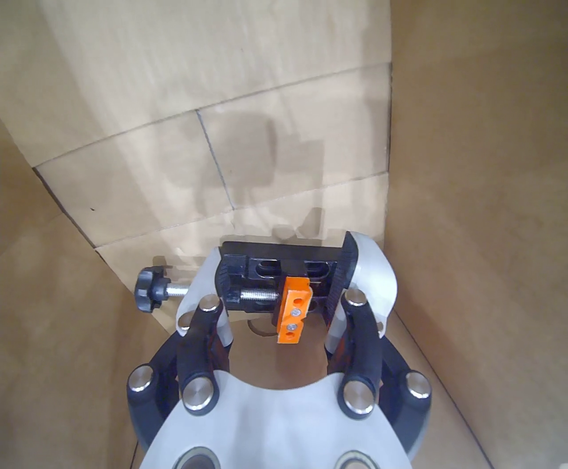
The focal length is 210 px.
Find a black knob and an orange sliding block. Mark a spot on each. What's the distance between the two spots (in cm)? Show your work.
Black knob: at (151, 287), depth ≈ 15.5 cm
Orange sliding block: at (296, 295), depth ≈ 13.6 cm
Difference in the image plane ≈ 10.5 cm
Depth difference = 15.5 - 13.6 = 1.9 cm
Distance = √(difference in the image plane² + depth difference²) = √(10.5² + 1.9²) = 10.7 cm
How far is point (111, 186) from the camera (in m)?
0.135
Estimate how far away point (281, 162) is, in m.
0.143
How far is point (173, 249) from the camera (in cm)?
16.7
